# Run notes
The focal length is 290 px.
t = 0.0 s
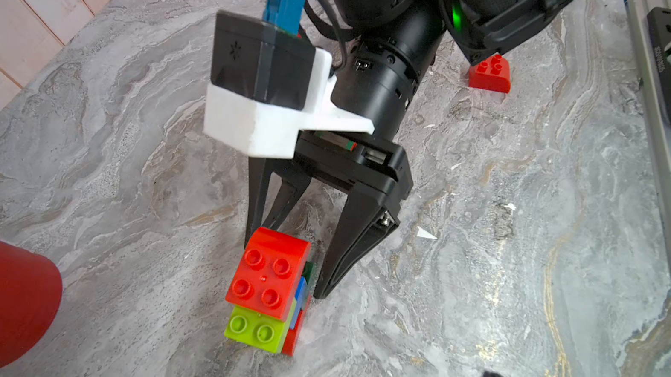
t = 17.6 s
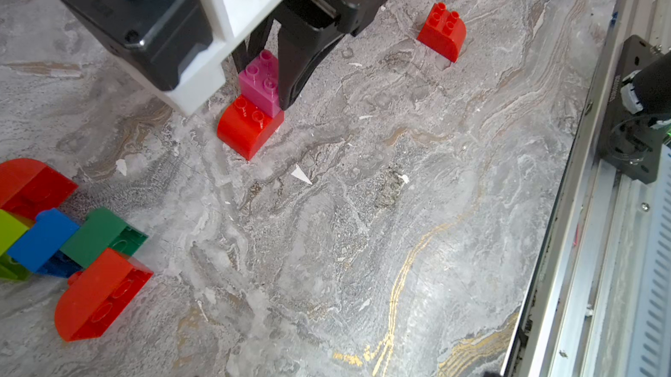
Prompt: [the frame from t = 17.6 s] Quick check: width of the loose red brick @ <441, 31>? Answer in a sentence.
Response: In reality, the loose red brick @ <441, 31> is 4 cm wide.

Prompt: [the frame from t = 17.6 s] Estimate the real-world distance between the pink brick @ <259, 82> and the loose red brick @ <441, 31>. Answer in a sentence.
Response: The pink brick @ <259, 82> and the loose red brick @ <441, 31> sit about 20 cm from each other.

